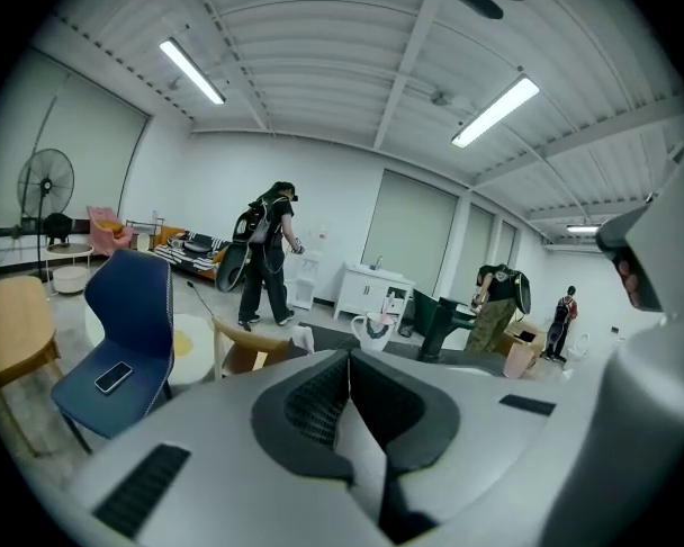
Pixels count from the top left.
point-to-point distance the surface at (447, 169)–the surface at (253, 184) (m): 3.29
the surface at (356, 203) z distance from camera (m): 2.62
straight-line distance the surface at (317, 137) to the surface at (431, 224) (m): 2.46
